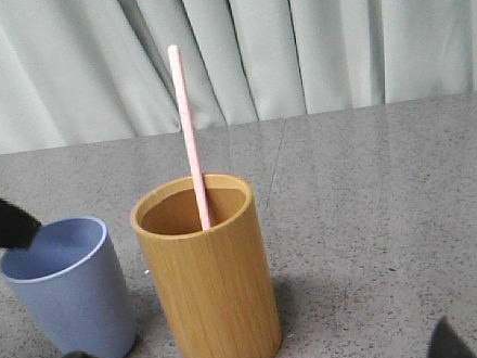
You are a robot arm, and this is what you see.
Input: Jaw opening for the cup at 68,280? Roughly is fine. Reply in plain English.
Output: 68 millimeters
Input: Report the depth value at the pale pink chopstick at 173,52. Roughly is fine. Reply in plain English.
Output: Estimated at 362 millimeters.
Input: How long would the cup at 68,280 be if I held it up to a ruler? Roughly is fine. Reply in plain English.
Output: I make the cup at 68,280 about 116 millimeters.
